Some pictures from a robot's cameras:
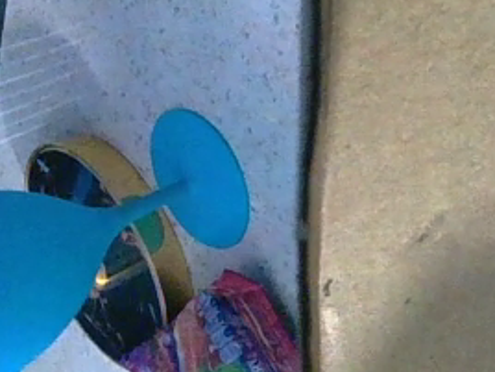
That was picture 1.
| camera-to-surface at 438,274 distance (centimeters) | 12.4 |
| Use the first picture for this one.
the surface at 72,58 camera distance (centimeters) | 42.2 |
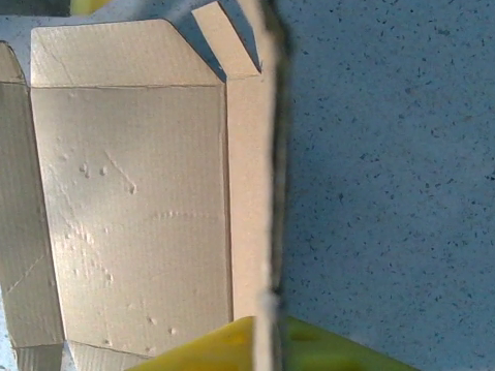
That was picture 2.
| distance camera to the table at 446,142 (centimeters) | 26.8 |
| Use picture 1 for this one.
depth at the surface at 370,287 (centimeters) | 11.5 |
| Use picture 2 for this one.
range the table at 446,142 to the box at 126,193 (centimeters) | 22.0 |
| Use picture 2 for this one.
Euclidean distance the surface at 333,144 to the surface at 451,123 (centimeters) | 8.0 |
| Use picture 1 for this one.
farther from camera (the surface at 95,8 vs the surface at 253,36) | surface at 95,8 |
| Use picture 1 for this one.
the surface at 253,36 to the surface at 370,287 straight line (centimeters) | 20.1 |
